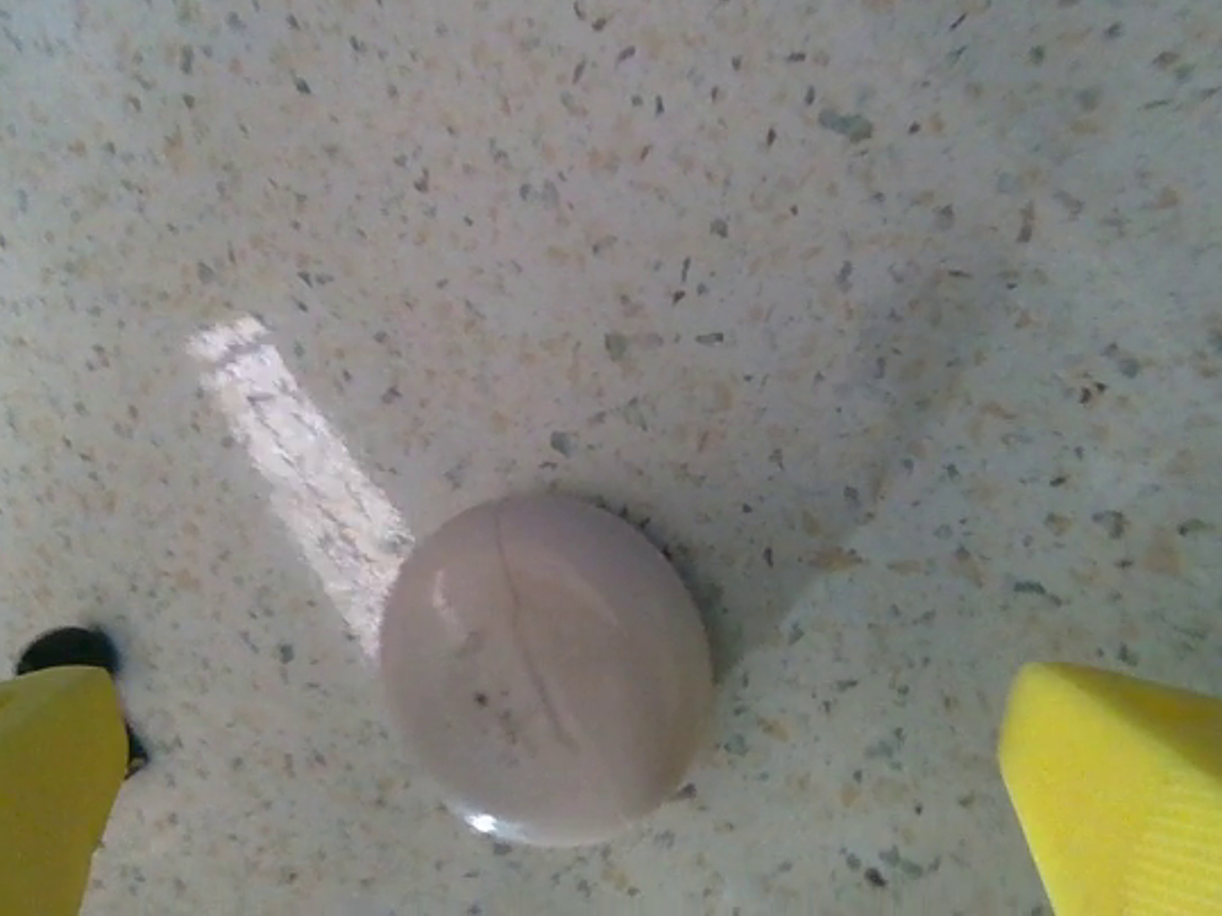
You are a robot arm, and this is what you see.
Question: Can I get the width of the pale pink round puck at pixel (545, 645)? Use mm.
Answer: It measures about 47 millimetres.

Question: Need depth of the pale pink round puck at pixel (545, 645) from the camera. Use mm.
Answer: Close to 118 millimetres.

